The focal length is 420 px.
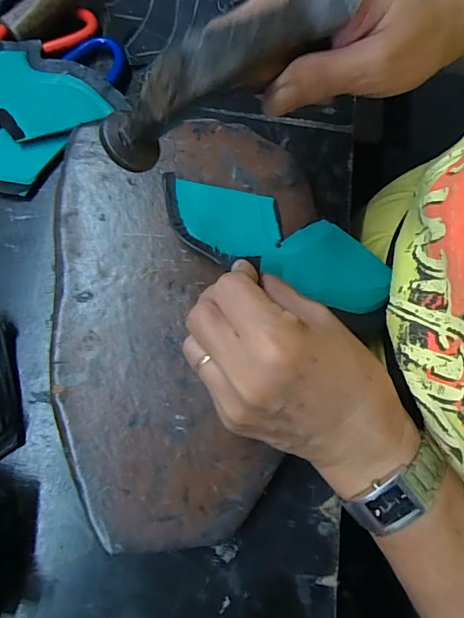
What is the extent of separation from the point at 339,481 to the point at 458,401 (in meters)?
0.071

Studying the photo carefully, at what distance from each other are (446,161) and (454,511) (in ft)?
0.613

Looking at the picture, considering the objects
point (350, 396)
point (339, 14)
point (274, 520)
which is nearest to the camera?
point (339, 14)

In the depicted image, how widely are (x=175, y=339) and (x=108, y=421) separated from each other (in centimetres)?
6.0

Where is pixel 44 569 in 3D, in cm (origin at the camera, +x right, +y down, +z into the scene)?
(-10.4, 14.4, 23.9)

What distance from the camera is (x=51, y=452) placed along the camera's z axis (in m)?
0.256

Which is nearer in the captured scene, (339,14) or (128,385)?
(339,14)

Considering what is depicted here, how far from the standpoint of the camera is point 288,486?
0.253m

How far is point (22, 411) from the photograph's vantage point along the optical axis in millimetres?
263

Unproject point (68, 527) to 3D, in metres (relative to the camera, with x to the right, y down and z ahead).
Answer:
(-0.093, 0.124, 0.245)

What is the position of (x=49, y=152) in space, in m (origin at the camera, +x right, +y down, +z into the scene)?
(-0.132, -0.114, 0.303)

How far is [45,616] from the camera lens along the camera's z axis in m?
0.233

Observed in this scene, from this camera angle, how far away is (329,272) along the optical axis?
27.1 cm

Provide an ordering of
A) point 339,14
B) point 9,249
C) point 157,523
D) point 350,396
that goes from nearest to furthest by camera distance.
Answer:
point 339,14 → point 350,396 → point 157,523 → point 9,249

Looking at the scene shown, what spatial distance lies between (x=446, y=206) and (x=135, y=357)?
0.193 m

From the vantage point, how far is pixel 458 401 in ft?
0.636

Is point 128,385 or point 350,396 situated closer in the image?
point 350,396

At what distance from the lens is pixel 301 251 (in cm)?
27.2

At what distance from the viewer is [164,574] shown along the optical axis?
241 millimetres

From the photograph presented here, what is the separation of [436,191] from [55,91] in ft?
0.888

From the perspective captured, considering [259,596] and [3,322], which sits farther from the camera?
[3,322]

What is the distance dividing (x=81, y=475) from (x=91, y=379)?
5.2cm

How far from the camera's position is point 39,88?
306 mm
